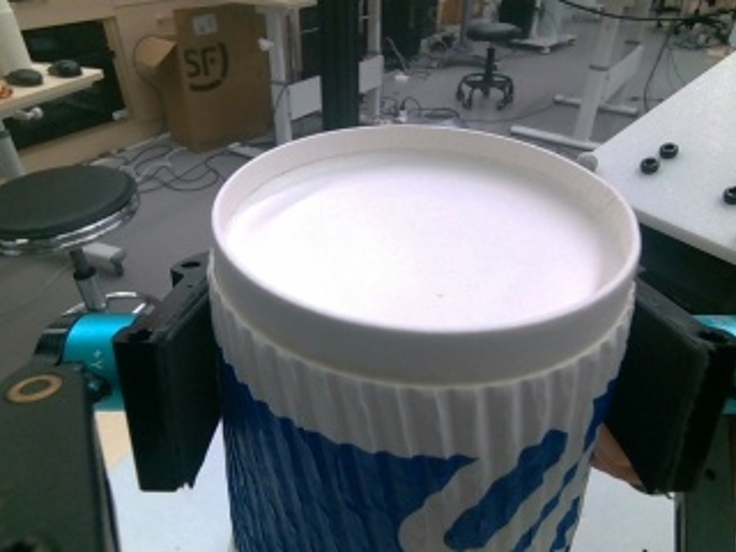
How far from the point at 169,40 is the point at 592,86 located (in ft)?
6.875

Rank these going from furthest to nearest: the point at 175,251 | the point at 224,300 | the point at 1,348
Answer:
the point at 175,251, the point at 1,348, the point at 224,300

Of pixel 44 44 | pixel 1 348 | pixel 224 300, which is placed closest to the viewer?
pixel 224 300

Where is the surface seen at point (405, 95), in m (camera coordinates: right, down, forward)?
(0.243, -1.172, 3.243)

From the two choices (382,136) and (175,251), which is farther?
(175,251)

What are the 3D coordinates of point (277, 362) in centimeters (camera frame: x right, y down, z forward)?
(-1.1, 1.1, 6.1)

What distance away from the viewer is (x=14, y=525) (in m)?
0.046

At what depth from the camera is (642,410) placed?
81 millimetres

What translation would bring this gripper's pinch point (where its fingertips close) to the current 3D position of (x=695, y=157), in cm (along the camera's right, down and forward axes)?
(7.5, -3.7, 1.3)

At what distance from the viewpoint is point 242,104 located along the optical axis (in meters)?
2.597

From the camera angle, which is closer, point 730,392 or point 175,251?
point 730,392

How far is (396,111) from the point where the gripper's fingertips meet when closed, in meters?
3.029

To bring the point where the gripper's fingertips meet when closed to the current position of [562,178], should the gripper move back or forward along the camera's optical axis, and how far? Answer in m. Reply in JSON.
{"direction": "back", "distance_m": 0.029}

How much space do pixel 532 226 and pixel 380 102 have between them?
10.370 feet

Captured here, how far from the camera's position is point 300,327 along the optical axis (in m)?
0.058

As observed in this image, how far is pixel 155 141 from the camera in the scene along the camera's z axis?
267.5 cm

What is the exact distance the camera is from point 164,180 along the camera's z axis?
2.280 meters

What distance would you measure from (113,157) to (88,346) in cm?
278.7

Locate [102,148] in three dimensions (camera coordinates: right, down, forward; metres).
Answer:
(-1.354, -0.650, 2.498)

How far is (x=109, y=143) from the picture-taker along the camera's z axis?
8.268 feet

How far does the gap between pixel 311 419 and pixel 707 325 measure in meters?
0.059

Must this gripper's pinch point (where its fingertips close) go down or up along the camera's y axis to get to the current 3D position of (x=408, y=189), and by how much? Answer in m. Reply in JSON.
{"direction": "up", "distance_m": 0.022}

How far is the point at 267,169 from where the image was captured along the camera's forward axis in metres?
0.086

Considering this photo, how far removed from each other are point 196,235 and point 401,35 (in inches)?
100.79

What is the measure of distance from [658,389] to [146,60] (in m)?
2.803

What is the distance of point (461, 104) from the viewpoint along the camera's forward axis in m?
3.179

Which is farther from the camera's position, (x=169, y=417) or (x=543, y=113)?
(x=543, y=113)
